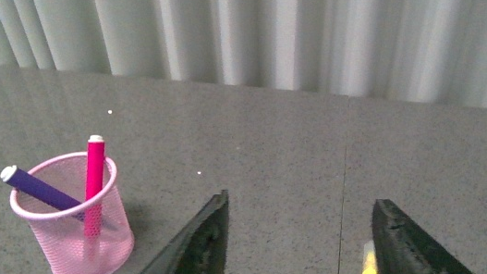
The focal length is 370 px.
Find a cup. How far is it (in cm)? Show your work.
Location: (80, 257)
Opposite edges: (47, 160), (116, 270)
Span in pixels = √((116 − 47)² + (270 − 160)²) = 130 px
Physical span ≈ 12.2 cm
Depth = focal length × physical span ÷ span in pixels = 370 × 12.2 ÷ 130 = 34.7 cm
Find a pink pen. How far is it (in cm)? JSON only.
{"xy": [92, 220], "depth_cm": 30.8}
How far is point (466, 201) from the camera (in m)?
0.433
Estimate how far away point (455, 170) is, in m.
0.484
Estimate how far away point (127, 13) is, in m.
0.704
